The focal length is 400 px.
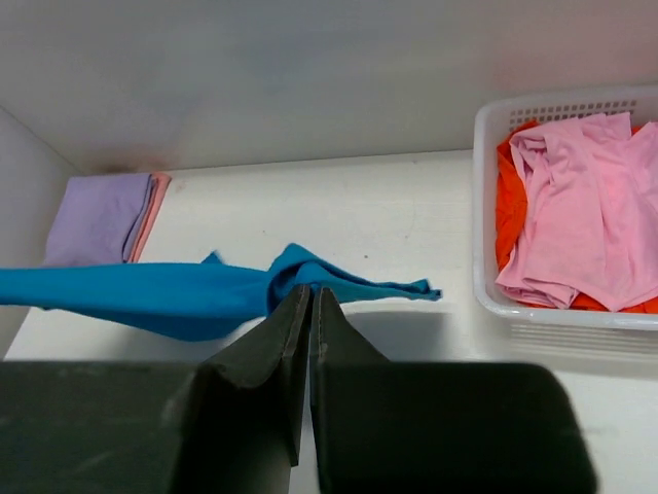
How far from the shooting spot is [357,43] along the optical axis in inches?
21.91

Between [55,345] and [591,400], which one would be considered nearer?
[591,400]

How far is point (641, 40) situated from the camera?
50.5 cm

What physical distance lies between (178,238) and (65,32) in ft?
1.262

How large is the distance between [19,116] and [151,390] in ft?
3.330

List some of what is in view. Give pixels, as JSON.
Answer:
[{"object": "blue t-shirt", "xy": [154, 294]}]

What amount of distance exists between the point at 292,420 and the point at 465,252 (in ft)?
1.856

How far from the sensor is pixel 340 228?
0.710 m

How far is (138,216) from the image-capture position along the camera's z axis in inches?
33.56

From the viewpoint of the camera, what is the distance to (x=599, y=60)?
0.534 m

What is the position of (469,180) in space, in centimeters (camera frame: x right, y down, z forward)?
(23.6, -12.2, 67.8)

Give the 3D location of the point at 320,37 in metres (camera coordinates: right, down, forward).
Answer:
(-0.013, -0.299, 0.555)

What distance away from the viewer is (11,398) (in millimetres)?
33

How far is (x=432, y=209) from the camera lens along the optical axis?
673mm

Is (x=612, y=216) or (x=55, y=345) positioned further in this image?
(x=55, y=345)

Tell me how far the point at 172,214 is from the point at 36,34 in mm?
372

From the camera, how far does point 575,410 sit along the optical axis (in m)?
0.478

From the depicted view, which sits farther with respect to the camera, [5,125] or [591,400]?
[5,125]
